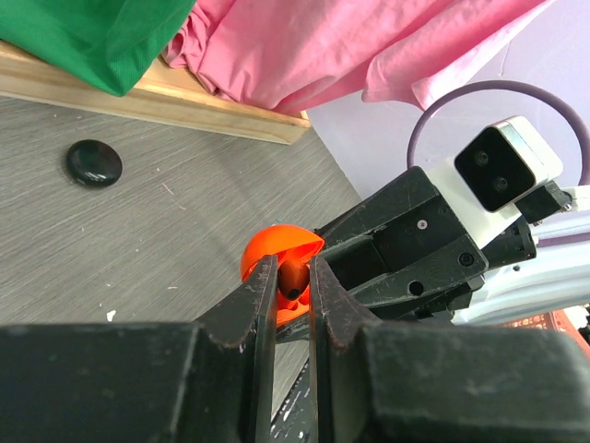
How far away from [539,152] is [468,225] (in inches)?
2.14

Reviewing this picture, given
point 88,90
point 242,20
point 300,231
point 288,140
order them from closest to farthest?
point 300,231, point 88,90, point 242,20, point 288,140

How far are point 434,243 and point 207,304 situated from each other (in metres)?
0.25

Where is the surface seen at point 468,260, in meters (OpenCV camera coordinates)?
(0.095, 0.021, 0.196)

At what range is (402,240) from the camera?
22.2 centimetres

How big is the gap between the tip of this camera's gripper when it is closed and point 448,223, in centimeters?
11.2

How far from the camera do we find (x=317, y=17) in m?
0.43

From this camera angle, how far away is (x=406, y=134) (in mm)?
686

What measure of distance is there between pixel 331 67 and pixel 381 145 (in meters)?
0.29

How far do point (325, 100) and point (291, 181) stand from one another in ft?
0.44

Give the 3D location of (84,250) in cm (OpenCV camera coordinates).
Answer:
(-18.6, 2.4, 31.5)

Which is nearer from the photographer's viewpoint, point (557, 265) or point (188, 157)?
point (557, 265)

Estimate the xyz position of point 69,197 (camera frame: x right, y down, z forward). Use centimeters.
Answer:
(-20.5, -2.3, 32.4)

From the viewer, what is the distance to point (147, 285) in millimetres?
344

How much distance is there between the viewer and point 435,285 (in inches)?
7.59

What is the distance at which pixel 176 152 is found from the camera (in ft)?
1.43

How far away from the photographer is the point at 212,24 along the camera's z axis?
54.3 cm

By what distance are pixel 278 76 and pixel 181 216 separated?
0.23 metres

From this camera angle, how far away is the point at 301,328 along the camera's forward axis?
168 millimetres

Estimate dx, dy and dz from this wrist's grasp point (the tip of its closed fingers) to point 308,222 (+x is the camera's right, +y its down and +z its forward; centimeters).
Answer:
(2.3, -1.7, 41.8)

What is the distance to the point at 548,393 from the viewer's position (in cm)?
3.1

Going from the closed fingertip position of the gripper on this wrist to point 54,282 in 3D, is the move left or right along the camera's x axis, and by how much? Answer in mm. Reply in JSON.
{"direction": "left", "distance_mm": 193}

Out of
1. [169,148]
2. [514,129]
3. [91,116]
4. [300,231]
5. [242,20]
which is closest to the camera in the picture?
[300,231]

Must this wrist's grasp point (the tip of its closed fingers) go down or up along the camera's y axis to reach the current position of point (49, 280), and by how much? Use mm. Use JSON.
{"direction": "down", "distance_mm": 29}

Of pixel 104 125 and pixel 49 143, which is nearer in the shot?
pixel 49 143

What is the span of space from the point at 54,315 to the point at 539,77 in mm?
697
